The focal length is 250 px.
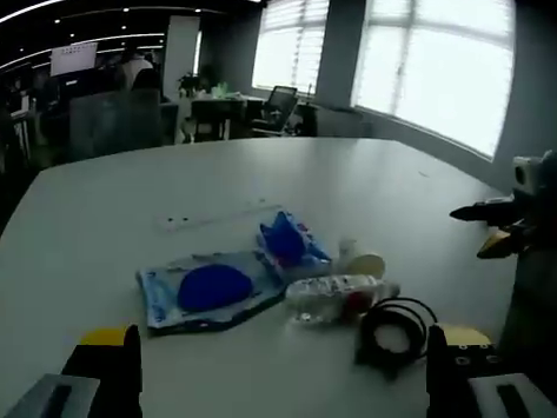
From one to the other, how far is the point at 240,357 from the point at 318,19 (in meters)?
3.655

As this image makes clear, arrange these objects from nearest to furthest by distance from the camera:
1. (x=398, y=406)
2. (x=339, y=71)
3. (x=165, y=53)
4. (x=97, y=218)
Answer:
(x=398, y=406) < (x=97, y=218) < (x=339, y=71) < (x=165, y=53)

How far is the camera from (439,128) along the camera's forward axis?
182.7cm

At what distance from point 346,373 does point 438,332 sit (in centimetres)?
22.5

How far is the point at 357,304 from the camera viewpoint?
325 mm

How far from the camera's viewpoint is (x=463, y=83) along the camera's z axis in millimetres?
1491

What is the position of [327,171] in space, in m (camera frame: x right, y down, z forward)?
(0.157, -0.120, 0.781)

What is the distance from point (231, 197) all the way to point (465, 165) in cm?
200.4

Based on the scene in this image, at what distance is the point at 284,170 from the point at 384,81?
2162mm

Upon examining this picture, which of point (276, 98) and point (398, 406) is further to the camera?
point (276, 98)

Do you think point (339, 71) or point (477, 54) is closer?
point (477, 54)

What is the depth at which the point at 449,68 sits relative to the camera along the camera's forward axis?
5.116ft

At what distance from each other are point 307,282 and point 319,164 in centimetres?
56.3

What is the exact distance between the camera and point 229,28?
436.9 centimetres

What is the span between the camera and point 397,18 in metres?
1.793

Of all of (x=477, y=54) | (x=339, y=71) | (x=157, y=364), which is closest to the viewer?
(x=157, y=364)

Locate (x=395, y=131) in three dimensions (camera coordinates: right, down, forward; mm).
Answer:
(1140, -775, 2195)

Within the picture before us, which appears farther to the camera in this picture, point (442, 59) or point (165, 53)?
point (165, 53)

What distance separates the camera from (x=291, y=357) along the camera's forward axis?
27.3 centimetres

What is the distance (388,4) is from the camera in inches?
71.03

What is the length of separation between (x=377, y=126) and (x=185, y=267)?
2.484 meters

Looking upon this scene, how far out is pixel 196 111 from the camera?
2904 millimetres

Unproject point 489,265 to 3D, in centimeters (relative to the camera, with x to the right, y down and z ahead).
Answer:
(48.6, 13.3, 41.6)
